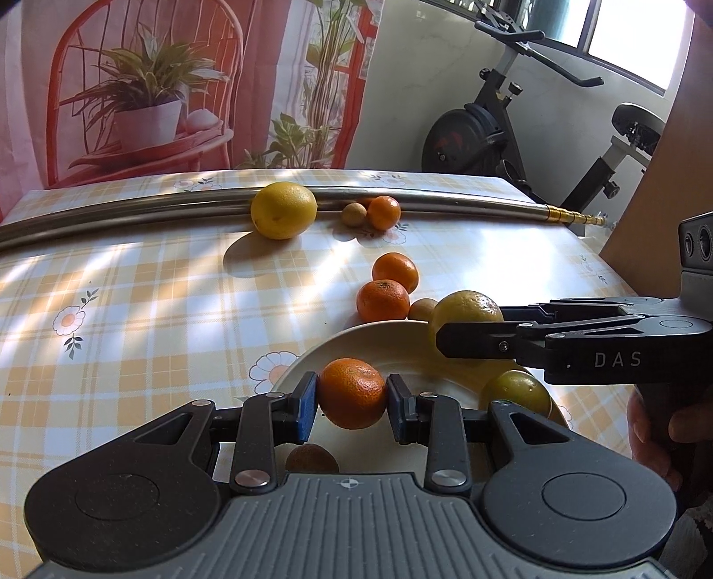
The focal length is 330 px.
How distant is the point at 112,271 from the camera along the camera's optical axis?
0.230 m

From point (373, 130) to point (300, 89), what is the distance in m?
0.692

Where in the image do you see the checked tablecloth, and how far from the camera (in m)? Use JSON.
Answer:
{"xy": [134, 312], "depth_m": 0.207}

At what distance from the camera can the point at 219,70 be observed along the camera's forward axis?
50.1cm

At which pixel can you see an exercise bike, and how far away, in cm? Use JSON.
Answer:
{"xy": [499, 134], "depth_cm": 98.5}

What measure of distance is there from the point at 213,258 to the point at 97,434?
172mm

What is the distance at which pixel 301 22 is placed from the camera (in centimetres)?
55.9

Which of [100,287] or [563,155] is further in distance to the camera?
[563,155]

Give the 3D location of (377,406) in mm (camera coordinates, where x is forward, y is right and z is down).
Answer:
(134, 11, 44)

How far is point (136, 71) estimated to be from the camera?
365 mm

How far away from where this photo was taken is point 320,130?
2.810ft

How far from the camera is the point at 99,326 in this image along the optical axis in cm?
19.0

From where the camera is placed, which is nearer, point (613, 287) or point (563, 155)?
point (613, 287)

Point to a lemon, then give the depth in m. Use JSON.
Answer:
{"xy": [284, 209], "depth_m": 0.270}

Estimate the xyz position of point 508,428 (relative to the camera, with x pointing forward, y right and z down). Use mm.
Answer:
(77, 42, 33)

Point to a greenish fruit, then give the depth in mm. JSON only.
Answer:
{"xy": [517, 392], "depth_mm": 166}

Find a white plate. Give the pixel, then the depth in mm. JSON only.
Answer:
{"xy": [383, 339], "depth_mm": 208}

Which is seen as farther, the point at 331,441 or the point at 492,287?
the point at 492,287

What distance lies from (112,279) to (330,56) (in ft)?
2.624

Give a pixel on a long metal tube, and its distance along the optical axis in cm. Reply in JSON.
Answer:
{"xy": [134, 214], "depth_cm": 26.6}

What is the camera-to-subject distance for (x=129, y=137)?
438 millimetres

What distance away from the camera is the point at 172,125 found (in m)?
0.495

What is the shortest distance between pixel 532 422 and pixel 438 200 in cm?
35.4
